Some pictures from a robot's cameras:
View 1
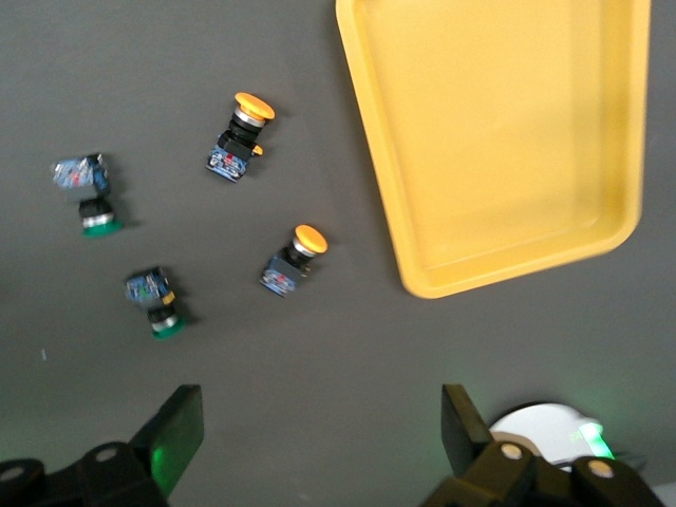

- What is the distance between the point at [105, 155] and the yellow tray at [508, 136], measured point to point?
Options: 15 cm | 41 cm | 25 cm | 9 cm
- 41 cm
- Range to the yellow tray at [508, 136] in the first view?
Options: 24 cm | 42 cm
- 42 cm
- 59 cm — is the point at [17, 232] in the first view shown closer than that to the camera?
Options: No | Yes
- Yes
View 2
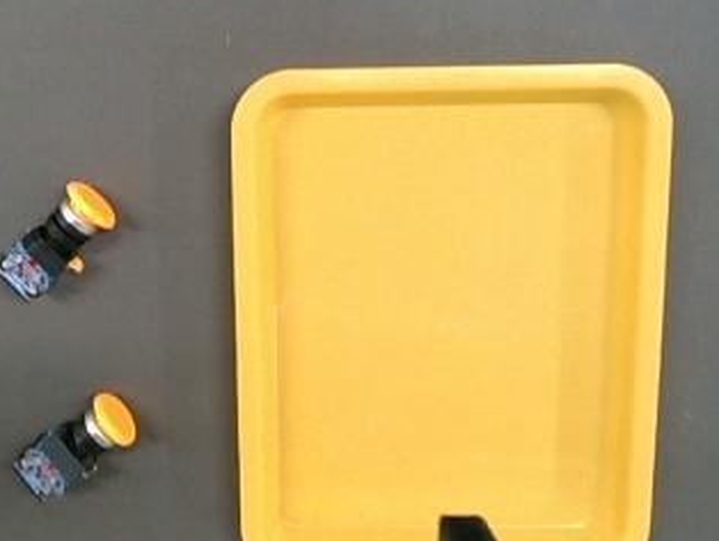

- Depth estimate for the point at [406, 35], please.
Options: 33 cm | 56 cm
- 56 cm
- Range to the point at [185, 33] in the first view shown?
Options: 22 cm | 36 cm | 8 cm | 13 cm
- 36 cm
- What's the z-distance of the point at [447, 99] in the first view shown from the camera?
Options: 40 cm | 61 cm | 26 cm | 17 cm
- 40 cm
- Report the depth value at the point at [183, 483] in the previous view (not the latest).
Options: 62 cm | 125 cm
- 62 cm
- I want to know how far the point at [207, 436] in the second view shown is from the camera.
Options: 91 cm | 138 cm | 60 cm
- 60 cm
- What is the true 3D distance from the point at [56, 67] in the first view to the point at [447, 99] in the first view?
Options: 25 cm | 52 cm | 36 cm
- 36 cm
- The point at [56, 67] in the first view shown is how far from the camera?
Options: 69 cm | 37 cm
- 37 cm
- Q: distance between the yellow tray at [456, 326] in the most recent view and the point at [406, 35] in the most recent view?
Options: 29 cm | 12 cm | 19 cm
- 19 cm
